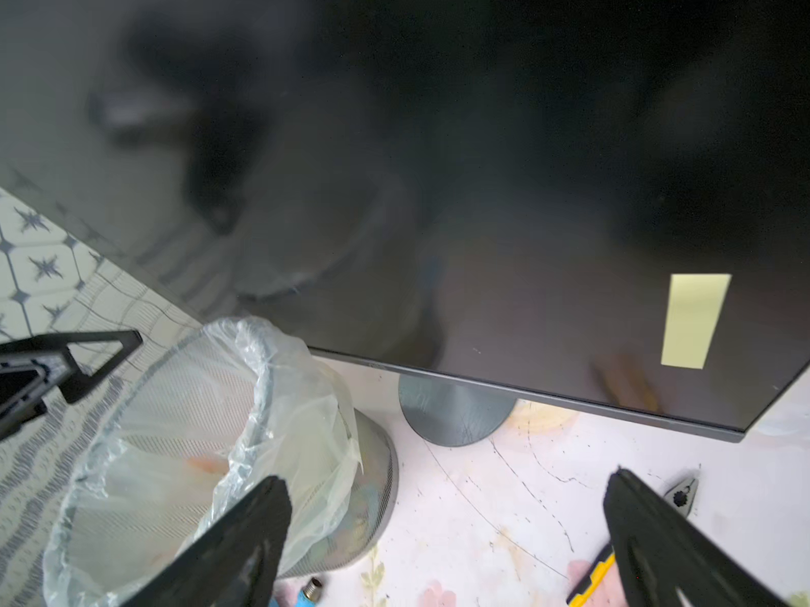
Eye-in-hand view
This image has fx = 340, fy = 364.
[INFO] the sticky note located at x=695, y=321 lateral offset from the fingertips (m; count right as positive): 0.117
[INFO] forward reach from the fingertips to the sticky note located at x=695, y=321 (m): 0.077
